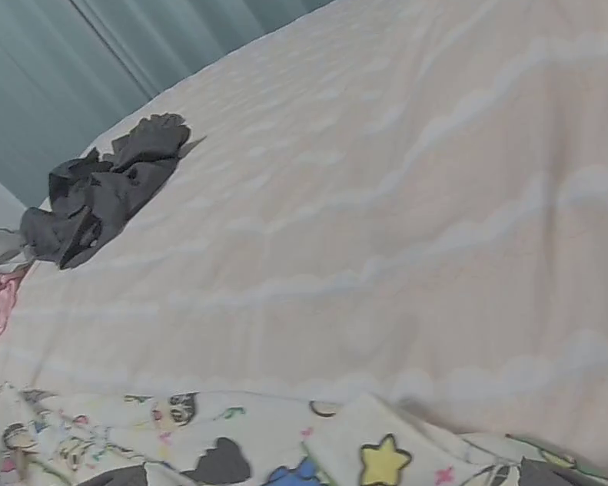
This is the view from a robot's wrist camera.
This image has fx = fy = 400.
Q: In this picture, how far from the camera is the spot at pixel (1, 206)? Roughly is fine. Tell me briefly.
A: The distance from the camera to the spot at pixel (1, 206) is 237 cm.
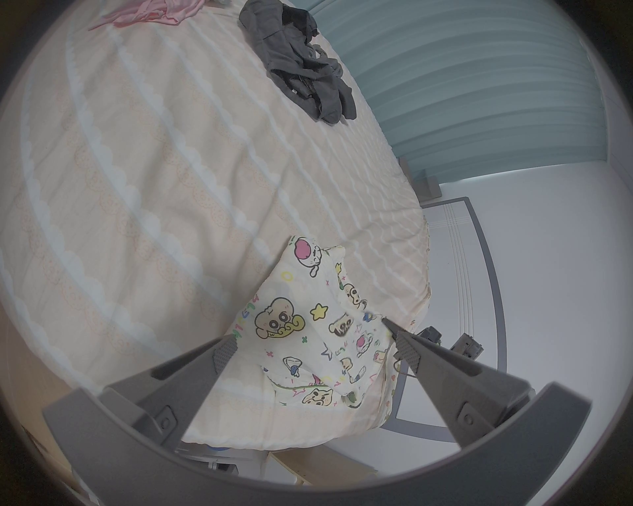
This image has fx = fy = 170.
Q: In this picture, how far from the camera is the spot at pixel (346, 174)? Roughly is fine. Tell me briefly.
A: The distance from the camera to the spot at pixel (346, 174) is 40 cm.
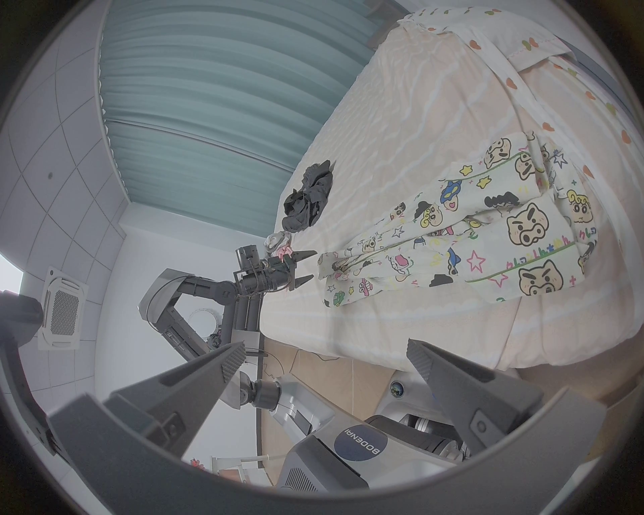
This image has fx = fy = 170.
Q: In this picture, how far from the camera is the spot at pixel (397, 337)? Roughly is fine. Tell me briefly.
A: The distance from the camera to the spot at pixel (397, 337) is 29 cm.
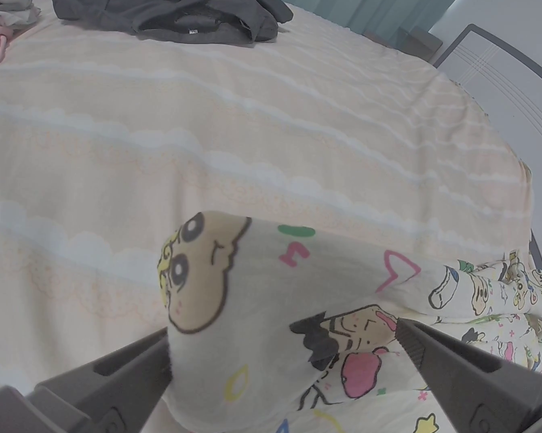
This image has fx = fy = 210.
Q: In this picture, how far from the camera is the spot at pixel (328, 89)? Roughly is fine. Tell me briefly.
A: The distance from the camera to the spot at pixel (328, 89) is 24 cm.
